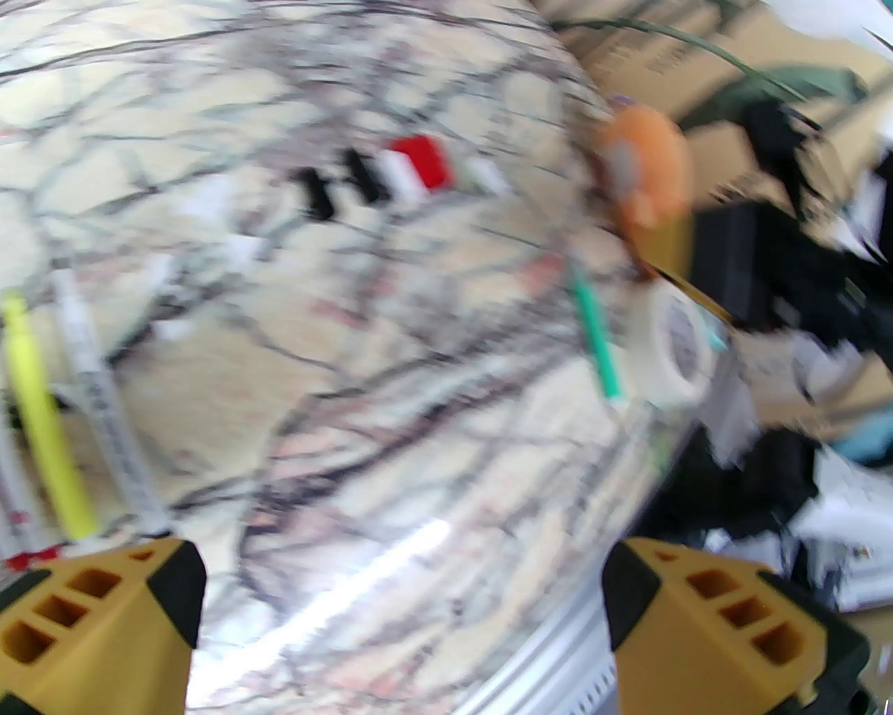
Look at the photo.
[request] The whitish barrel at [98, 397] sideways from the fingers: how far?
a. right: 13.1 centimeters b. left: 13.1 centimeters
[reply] b. left: 13.1 centimeters
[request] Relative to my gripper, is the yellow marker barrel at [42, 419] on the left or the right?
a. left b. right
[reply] a. left
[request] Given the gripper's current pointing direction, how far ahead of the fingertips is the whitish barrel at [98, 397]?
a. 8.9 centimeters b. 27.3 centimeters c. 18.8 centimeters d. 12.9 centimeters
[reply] a. 8.9 centimeters
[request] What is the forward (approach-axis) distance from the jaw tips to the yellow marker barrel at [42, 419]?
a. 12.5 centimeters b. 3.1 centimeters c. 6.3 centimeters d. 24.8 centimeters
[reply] c. 6.3 centimeters
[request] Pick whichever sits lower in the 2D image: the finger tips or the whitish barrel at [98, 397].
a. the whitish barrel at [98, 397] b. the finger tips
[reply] b. the finger tips
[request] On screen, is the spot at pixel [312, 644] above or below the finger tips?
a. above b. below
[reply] b. below
